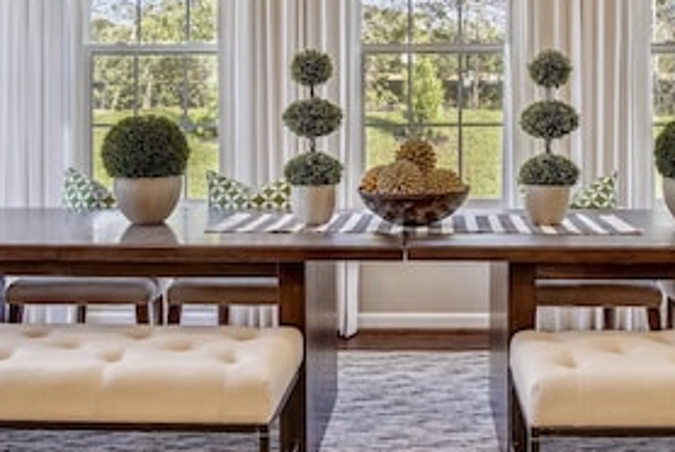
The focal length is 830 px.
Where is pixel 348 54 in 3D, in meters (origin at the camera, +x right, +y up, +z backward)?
(0.07, 0.94, -4.52)

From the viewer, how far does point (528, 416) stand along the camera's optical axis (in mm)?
2028

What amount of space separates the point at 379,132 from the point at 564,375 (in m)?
2.81

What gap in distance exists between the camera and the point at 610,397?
1.97m

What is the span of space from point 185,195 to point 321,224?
7.57 ft

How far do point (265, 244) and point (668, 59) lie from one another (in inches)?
121

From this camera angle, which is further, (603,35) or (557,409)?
(603,35)

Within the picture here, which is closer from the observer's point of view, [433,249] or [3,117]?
[433,249]

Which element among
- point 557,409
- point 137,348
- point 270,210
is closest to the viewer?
point 557,409

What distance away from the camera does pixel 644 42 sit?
4384 mm

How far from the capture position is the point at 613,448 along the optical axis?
2.80 meters

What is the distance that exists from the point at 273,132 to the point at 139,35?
99 cm

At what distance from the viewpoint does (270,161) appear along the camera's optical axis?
4.56 m

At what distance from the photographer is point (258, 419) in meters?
2.07

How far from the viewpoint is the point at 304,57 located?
9.37ft

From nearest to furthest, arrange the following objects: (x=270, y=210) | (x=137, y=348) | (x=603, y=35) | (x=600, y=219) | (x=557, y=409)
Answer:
(x=557, y=409)
(x=137, y=348)
(x=600, y=219)
(x=270, y=210)
(x=603, y=35)

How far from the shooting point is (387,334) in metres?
4.58

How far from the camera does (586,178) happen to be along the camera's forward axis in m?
4.43

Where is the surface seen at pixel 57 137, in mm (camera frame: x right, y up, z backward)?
(-1536, 498, -4683)

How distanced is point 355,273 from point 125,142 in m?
2.05

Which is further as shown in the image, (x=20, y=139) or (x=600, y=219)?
(x=20, y=139)

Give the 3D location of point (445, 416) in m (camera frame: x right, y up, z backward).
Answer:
(0.41, -0.72, -3.17)

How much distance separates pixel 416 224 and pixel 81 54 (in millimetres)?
2908
